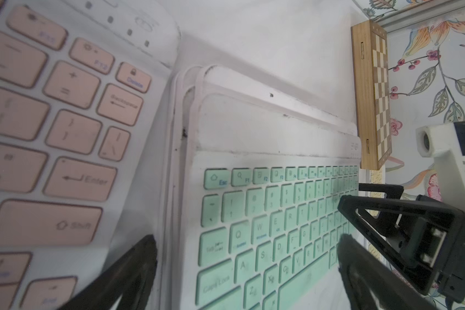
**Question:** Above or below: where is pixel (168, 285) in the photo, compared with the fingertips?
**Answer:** below

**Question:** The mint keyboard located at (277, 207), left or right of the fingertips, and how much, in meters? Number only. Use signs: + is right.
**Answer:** 0.019

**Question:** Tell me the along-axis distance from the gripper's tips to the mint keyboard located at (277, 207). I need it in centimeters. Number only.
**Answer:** 3.1

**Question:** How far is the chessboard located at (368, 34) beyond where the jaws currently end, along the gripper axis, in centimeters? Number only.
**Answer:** 28.3

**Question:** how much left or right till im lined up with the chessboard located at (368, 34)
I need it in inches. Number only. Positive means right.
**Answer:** 7.8

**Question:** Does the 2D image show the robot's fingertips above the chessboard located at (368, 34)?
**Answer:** no

